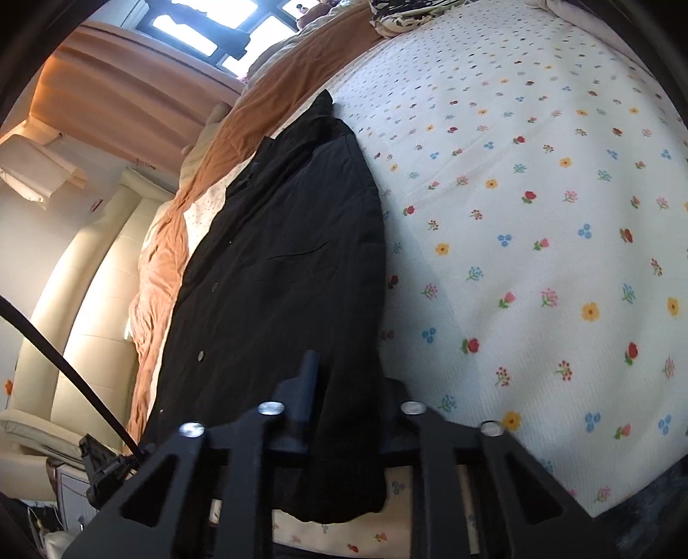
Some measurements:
Report the point-to-point distance between the surface at (164, 167) and the surface at (483, 179). Answer: about 2012 mm
How far back from the lens is the surface at (203, 96)? Answer: about 1148 mm
depth of the surface at (483, 179) Answer: about 139 mm
Work out whether the surface at (451, 213) or the surface at (517, 380) is the more distant one. Answer: the surface at (451, 213)
Taking the surface at (252, 451) as the reference, how far behind it is the surface at (164, 167) in depth? Answer: about 1361 mm
So how far away from us is the surface at (188, 127) in this picture? Answer: about 1276 mm
